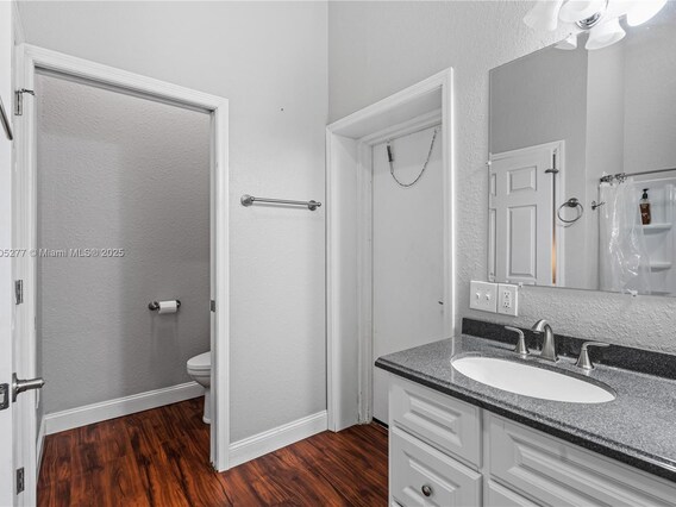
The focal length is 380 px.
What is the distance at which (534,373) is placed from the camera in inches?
48.1

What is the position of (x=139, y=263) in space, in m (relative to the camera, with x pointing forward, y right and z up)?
(2.81, -1.43, -0.07)

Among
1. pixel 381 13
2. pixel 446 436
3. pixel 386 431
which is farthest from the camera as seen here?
pixel 386 431

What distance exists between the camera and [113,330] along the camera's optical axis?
2711mm

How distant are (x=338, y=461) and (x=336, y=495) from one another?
29 centimetres

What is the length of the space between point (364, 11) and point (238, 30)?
719 millimetres

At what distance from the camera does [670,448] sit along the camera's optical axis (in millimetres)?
700

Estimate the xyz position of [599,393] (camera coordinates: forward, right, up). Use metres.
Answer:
(1.05, 0.74, -0.39)

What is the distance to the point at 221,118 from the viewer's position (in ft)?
6.69

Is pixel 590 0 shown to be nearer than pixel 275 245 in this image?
Yes

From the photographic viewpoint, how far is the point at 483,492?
993 mm

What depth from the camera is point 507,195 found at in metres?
1.48

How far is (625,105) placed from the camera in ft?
3.86

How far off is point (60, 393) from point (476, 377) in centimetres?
263

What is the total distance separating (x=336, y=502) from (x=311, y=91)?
2.29 metres

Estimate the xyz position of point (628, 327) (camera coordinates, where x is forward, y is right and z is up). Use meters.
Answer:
(1.17, 0.92, -0.23)

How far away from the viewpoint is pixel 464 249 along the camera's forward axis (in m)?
1.64

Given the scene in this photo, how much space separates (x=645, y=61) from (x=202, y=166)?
2789mm

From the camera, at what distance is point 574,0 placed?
1.18m

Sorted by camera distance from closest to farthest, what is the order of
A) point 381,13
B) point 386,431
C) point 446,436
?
1. point 446,436
2. point 381,13
3. point 386,431

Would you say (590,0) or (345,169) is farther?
(345,169)

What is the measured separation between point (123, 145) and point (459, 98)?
2300 mm
